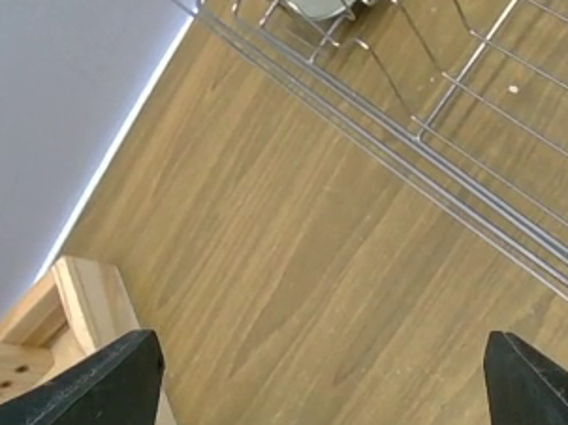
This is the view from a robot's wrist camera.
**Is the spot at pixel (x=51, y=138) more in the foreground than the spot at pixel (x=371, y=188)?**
No

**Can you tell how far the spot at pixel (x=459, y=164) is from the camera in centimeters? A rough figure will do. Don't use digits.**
Forty-five centimetres

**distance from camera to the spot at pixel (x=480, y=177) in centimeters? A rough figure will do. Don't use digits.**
Forty-three centimetres

